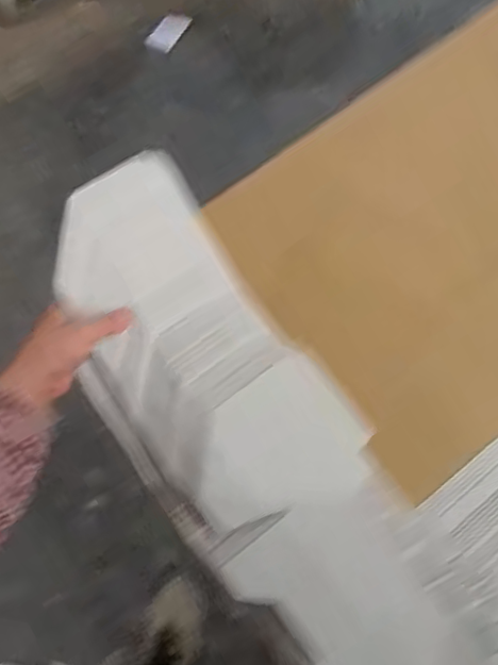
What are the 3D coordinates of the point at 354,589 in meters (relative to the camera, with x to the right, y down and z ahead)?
(0.096, 0.234, 0.549)

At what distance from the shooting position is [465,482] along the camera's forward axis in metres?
0.63

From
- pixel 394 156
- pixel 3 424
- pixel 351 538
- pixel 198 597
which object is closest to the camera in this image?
pixel 3 424

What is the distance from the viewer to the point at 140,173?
2.059 ft

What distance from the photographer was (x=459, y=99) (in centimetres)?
76.6

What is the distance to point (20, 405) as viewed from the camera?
0.53 metres

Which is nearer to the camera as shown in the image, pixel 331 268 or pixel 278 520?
pixel 278 520

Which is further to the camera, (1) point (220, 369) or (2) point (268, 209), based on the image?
(2) point (268, 209)

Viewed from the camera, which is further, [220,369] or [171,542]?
[171,542]

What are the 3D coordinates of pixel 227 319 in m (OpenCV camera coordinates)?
(-0.020, -0.010, 0.633)

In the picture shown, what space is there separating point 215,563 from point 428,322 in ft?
1.43

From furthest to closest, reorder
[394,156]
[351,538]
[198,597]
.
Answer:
[198,597], [394,156], [351,538]

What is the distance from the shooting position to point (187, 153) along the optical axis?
2.05m

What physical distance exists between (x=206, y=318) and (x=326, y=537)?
24.1 centimetres

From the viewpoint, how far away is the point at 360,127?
2.575ft

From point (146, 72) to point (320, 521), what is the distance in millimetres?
1761

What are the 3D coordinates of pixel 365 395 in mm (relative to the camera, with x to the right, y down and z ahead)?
(158, 87, 831)

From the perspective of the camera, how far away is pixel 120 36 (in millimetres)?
2138

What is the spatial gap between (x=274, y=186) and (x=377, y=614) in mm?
507

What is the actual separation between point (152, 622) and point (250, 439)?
847 millimetres

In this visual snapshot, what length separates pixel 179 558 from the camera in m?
1.31

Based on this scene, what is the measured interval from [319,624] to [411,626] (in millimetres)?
81

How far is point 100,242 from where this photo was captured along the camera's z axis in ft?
2.01
